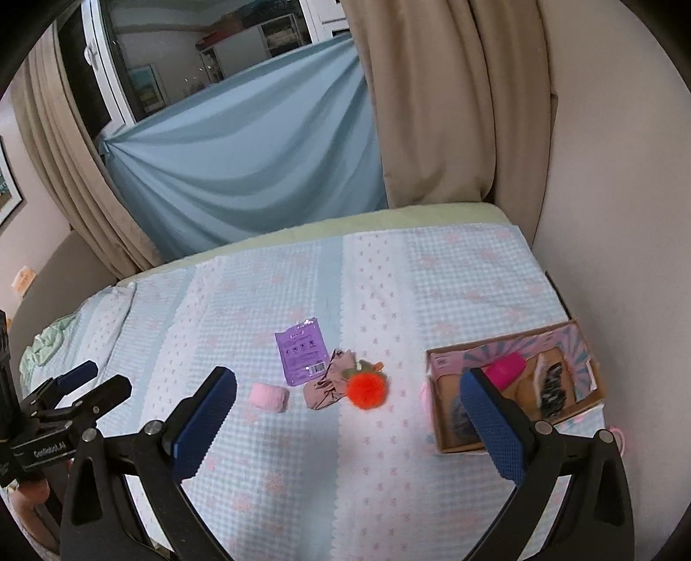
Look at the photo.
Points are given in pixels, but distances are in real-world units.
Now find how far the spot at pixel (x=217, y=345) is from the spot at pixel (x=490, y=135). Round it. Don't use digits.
ninety-one centimetres

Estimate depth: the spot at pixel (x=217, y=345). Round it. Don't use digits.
fifty-nine centimetres

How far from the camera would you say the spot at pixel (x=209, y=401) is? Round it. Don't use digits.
eight centimetres

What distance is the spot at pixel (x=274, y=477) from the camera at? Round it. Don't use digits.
thirty-seven centimetres

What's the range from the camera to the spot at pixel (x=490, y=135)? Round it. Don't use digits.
fifty-five centimetres

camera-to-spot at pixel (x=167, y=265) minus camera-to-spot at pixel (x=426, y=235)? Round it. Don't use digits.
twenty-six centimetres

